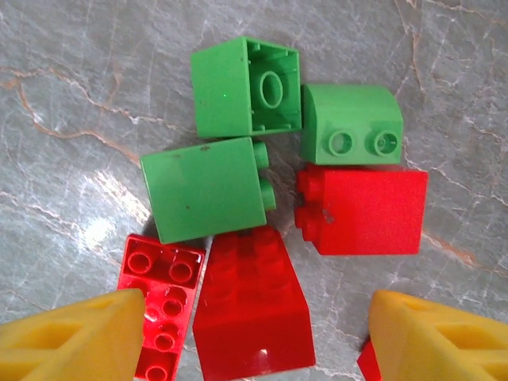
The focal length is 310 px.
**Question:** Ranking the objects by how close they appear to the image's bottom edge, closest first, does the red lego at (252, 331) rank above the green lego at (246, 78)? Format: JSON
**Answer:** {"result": "yes"}

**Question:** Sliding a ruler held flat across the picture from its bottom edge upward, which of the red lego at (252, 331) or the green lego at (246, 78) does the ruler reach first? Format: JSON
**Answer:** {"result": "the red lego"}

